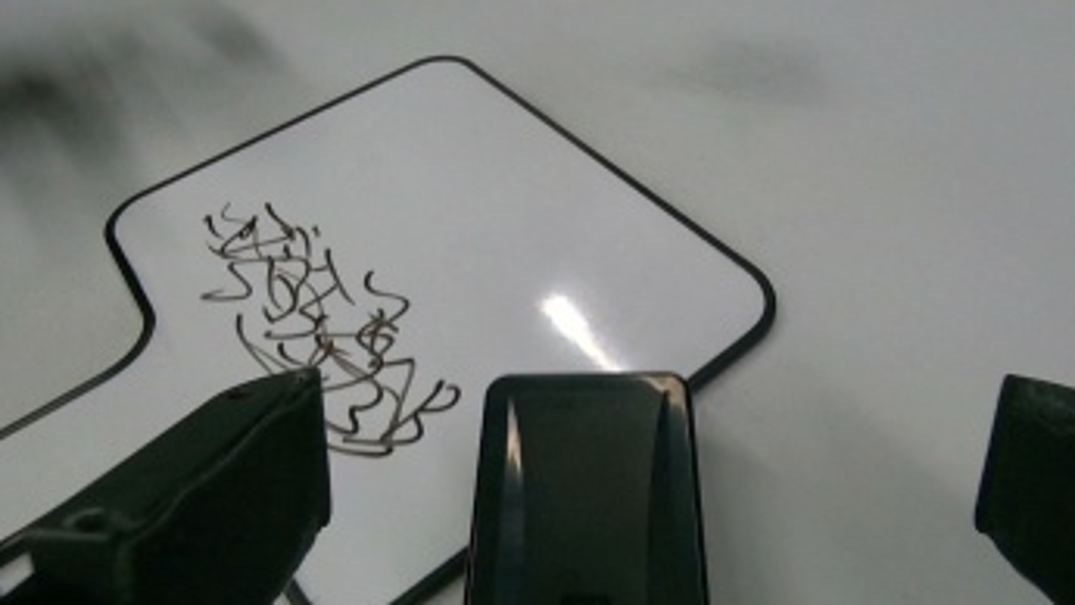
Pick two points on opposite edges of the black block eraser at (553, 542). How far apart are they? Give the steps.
Actual span ≈ 4.7 cm
Edge pixels: (472, 542), (702, 542)
Span in pixels = 702 − 472 = 230 px
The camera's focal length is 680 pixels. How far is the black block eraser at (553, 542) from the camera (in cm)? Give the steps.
Distance from the camera = focal length × actual span ÷ span in pixels = 680 × 4.7 ÷ 230 = 13.9 cm
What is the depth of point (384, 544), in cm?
17.1
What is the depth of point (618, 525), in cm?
14.1
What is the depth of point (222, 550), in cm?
6.5
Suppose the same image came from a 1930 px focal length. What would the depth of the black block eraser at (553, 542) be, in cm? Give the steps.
Distance from the camera = focal length × actual span ÷ span in pixels = 1930 × 4.7 ÷ 230 = 39.4 cm
